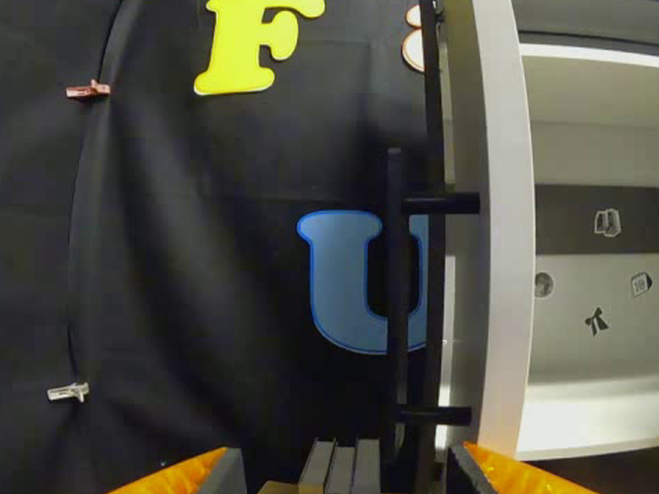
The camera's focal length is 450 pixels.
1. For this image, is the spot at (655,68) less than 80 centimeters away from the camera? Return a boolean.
true
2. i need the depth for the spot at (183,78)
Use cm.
86.9 centimeters
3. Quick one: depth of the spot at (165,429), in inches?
32.9 inches
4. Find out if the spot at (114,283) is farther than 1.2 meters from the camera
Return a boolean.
false
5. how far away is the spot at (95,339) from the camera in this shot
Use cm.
80.5 centimeters
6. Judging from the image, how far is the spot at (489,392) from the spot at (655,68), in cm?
47.4 centimeters
